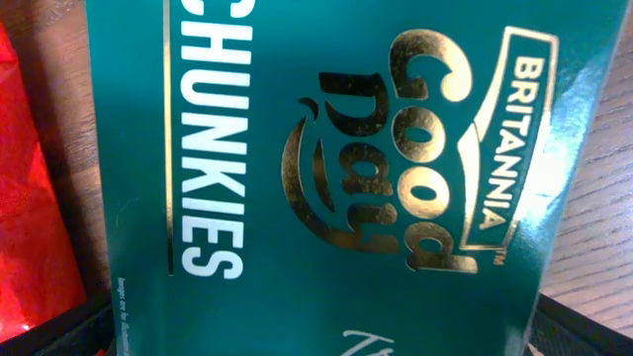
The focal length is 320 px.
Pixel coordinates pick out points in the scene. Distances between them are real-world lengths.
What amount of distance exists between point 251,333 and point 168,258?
23 mm

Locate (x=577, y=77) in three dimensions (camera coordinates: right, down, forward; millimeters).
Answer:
(44, -17, 53)

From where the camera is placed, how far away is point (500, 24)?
0.170 feet

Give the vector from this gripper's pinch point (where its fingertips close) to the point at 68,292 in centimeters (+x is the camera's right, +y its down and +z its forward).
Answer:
(-7.4, 0.0, 0.1)

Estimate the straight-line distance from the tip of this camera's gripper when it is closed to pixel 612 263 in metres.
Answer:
0.09

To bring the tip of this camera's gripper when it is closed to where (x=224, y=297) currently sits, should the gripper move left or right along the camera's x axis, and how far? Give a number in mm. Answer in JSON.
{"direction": "left", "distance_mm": 18}

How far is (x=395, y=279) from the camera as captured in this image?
0.06 metres

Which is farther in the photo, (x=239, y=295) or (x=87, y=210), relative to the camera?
(x=87, y=210)

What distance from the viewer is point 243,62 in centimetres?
5.5

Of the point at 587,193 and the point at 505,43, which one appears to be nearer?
the point at 505,43

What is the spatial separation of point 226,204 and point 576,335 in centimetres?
7.1

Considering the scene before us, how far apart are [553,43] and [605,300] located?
0.306 feet

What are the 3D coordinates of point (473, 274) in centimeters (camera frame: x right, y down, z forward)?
(3.1, 1.9, 6.1)

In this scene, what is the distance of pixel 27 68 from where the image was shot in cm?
9.0

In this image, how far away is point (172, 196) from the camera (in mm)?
61

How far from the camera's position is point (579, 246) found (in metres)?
0.10

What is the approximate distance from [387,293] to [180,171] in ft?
0.15

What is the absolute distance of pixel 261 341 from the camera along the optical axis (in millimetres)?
66

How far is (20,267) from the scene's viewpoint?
0.272ft

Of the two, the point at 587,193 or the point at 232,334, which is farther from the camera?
the point at 587,193

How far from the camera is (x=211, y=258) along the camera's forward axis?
0.06 meters

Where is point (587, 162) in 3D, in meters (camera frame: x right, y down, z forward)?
(0.077, -0.004, 0.089)

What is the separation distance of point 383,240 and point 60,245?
0.10 metres
